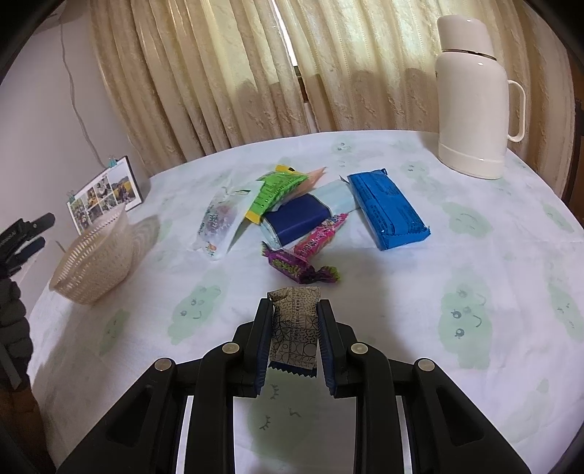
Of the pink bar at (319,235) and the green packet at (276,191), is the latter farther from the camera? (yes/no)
yes
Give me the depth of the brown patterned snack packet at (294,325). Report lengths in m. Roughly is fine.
0.11 m
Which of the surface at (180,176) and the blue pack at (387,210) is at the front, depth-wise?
the blue pack at (387,210)
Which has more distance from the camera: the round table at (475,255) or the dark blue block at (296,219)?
the dark blue block
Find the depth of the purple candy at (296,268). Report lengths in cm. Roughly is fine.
18 cm
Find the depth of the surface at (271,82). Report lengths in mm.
673 mm
